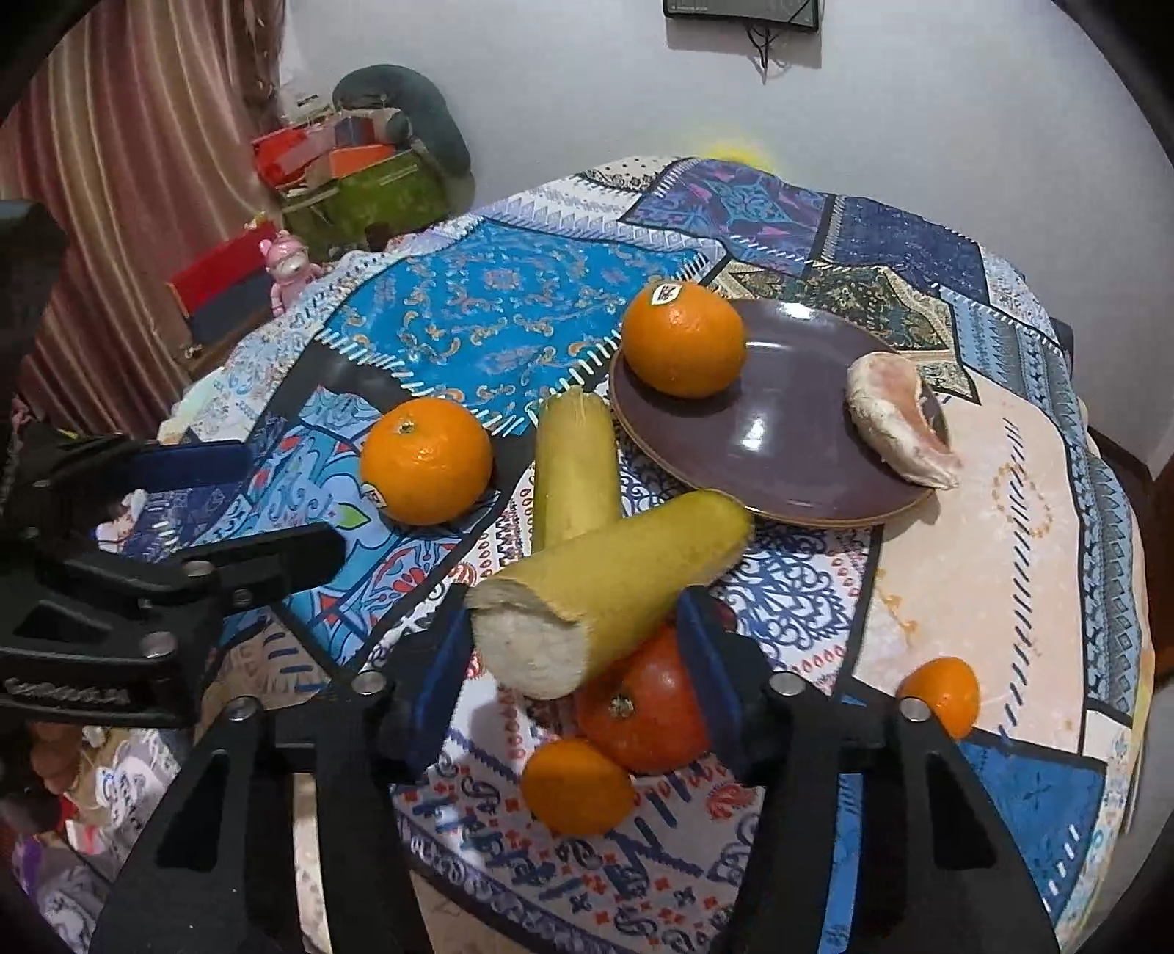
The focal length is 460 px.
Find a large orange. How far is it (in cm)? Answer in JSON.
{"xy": [425, 455], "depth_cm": 18.2}
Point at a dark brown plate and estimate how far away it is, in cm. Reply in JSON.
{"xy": [776, 442], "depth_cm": 21.0}
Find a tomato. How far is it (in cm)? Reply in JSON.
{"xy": [642, 717], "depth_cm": 11.0}
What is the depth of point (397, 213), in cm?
119.2
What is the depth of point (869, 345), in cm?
23.7
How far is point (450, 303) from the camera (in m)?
0.30
